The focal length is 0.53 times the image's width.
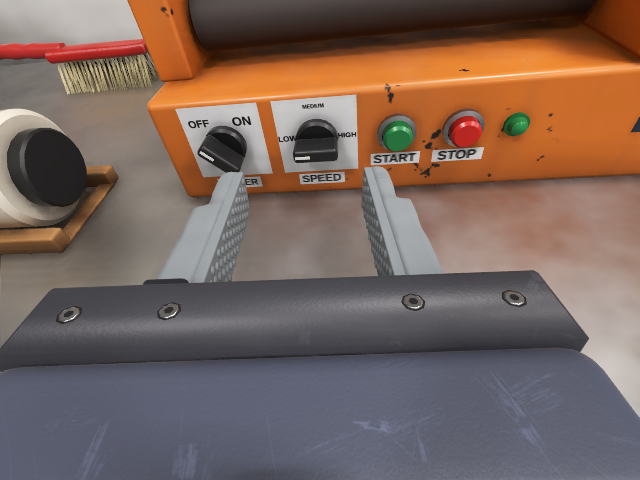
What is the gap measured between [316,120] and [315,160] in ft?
0.10

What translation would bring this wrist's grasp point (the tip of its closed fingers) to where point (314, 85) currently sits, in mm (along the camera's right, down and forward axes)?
(3, -92, 99)

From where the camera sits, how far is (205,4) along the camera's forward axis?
27.8 centimetres

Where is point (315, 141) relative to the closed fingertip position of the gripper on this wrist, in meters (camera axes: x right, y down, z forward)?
(0.004, -0.051, 0.104)

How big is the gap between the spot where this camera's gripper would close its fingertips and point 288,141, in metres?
0.14

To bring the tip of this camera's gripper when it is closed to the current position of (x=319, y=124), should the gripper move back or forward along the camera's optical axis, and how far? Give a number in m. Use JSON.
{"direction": "forward", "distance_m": 0.102}

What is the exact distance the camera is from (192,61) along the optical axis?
0.958ft

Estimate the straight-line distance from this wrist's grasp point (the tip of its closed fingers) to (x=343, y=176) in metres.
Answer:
0.15

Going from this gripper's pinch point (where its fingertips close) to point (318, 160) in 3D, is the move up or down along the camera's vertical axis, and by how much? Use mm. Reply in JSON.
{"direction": "up", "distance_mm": 36}

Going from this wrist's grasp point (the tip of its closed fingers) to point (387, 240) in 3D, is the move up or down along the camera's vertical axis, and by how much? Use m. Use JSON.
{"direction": "down", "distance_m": 0.024}

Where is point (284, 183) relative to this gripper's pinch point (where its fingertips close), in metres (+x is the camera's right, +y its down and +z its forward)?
(-0.025, -0.027, 0.154)

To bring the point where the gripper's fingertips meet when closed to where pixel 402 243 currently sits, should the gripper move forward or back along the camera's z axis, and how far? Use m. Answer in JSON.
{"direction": "back", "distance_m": 0.054}

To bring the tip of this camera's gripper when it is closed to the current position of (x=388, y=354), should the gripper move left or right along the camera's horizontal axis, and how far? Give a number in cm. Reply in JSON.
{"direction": "right", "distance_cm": 1.9}

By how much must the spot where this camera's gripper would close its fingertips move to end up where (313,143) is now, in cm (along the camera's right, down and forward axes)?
(0.2, -4.9, 10.2)

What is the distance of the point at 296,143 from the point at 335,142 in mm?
30

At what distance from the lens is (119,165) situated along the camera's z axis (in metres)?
0.40

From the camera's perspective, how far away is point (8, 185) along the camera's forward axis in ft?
0.90

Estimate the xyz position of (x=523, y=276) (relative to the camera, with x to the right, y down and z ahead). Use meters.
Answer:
(0.045, 0.008, 0.077)

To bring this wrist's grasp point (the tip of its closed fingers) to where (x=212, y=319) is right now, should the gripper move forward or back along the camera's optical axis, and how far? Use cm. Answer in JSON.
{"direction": "back", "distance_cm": 9.2}
